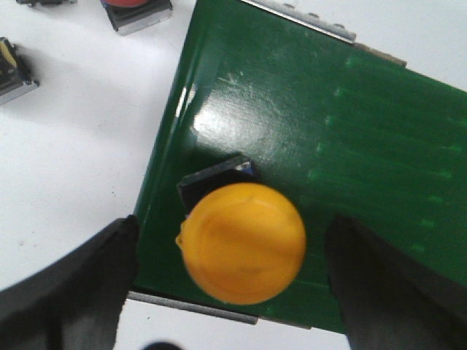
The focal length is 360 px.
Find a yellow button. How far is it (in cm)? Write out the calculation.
Location: (242, 238)
Edges: (188, 271), (299, 215)
Apparent size = √((299 - 188)² + (271 - 215)²) = 124 px
Physical size ≈ 4.7 cm
Depth = focal length · physical size / apparent size = 360 · 4.7 / 124 = 13.6 cm
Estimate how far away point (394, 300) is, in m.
0.081
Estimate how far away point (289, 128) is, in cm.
18.2
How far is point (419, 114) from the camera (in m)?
0.192
